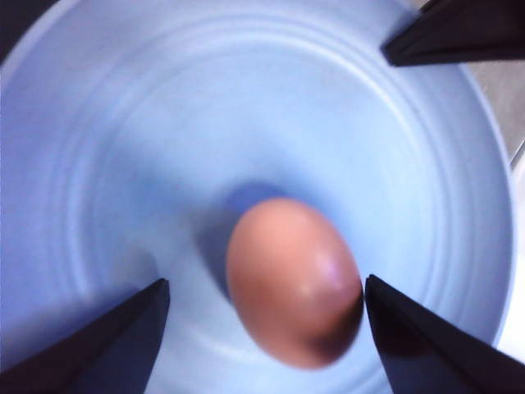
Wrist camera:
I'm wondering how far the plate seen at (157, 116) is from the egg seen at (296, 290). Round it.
9 centimetres or so.
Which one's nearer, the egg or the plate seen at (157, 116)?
Closer: the egg
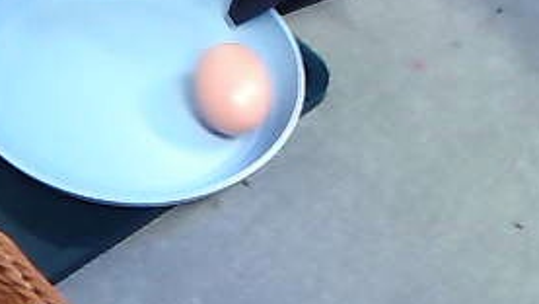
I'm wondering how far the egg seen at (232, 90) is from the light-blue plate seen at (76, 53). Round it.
11 centimetres or so.
